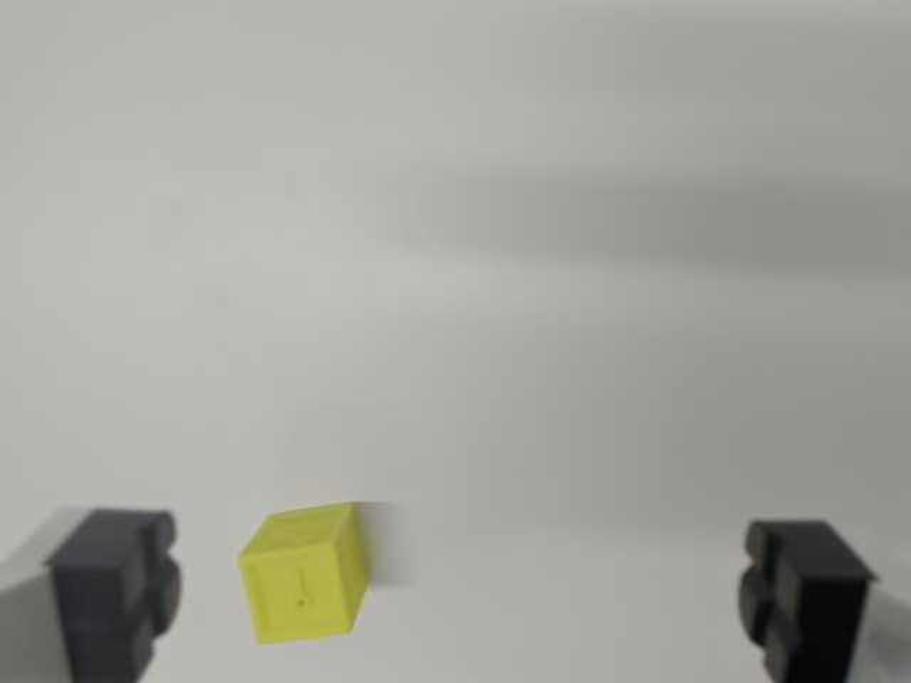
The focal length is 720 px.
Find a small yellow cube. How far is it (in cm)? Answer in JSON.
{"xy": [302, 562], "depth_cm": 39.5}
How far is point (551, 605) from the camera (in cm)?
45.0
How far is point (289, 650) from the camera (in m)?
0.460
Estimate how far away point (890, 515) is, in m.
0.434
